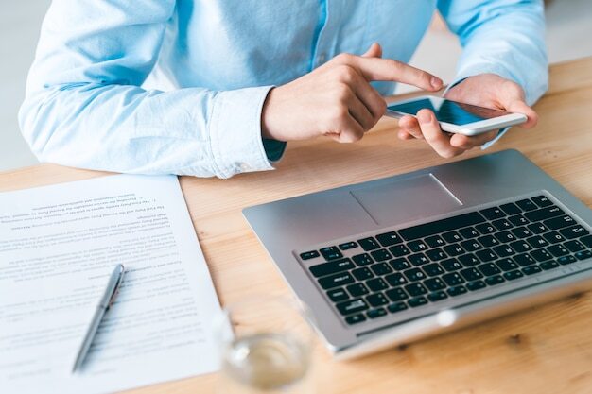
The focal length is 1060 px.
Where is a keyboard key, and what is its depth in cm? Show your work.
Location: (441, 226)
Edges: (401, 235), (482, 216)
Span in the image = √((482 - 401)² + (235 - 216)²) = 83 px
Actual span ≈ 8.2 cm
Depth = focal length · actual span / span in the image = 1060 · 8.2 / 83 = 104.7 cm
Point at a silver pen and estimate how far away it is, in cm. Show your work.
Location: (100, 313)
Edges: (73, 371), (122, 265)
Span in the image = √((122 - 73)² + (371 - 265)²) = 117 px
Actual span ≈ 10.7 cm
Depth = focal length · actual span / span in the image = 1060 · 10.7 / 117 = 96.9 cm
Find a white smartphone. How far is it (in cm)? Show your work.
Location: (457, 114)
Edges: (388, 105), (525, 121)
Span in the image = √((525 - 388)² + (121 - 105)²) = 138 px
Actual span ≈ 14.5 cm
Depth = focal length · actual span / span in the image = 1060 · 14.5 / 138 = 111.4 cm
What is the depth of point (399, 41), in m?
1.43
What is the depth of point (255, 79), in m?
1.34
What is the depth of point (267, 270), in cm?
100.8
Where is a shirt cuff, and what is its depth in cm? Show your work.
Location: (238, 132)
Edges: (237, 173), (240, 89)
Span in the image = √((240 - 237)² + (173 - 89)²) = 84 px
Actual span ≈ 9.0 cm
Depth = focal length · actual span / span in the image = 1060 · 9.0 / 84 = 113.6 cm
